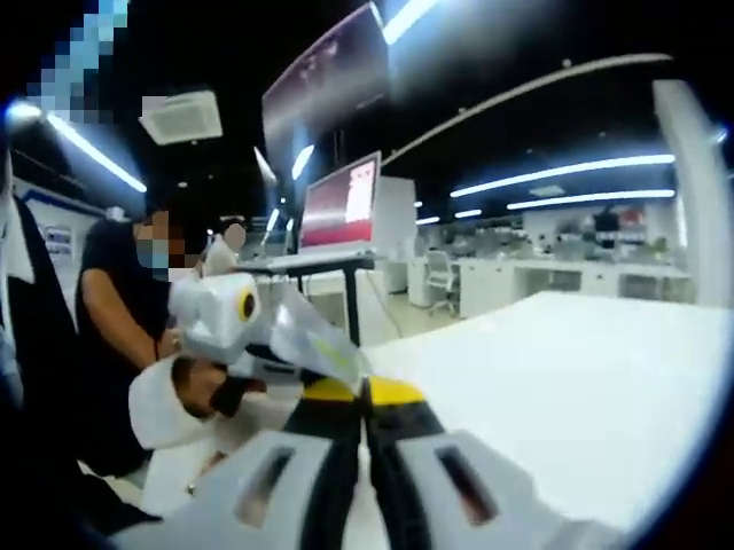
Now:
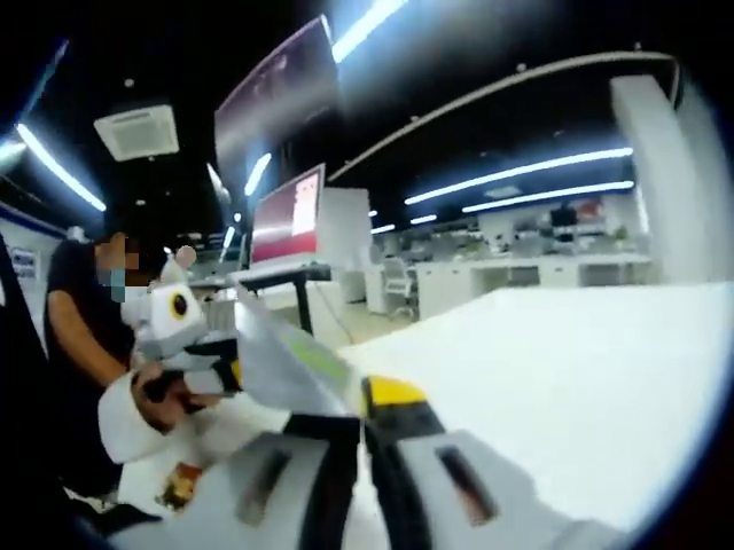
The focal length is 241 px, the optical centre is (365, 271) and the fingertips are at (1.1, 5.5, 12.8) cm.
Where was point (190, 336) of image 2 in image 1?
[251, 336]
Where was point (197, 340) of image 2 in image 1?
[254, 339]
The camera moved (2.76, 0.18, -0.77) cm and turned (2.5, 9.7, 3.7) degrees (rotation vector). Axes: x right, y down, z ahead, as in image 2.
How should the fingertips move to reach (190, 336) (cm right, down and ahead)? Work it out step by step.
Match in image 1: (251, 336)
Lens distortion: too large to triangulate
Depth by eye ≈ 18.9 cm
Right of the camera ≈ -17.5 cm
Down from the camera ≈ 6.5 cm
Offset = (right, down, depth) - fingertips = (-17.5, 6.5, 18.9) - (1.1, 5.5, 12.8) = (-18.6, 1.0, 6.1) cm
Would closing now pinch that exact spot? no
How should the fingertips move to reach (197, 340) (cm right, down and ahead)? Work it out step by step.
Match in image 1: (254, 339)
Lens distortion: too large to triangulate
Depth by eye ≈ 19.8 cm
Right of the camera ≈ -17.4 cm
Down from the camera ≈ 7.2 cm
Offset = (right, down, depth) - fingertips = (-17.4, 7.2, 19.8) - (1.1, 5.5, 12.8) = (-18.5, 1.7, 7.0) cm
Would closing now pinch that exact spot? no
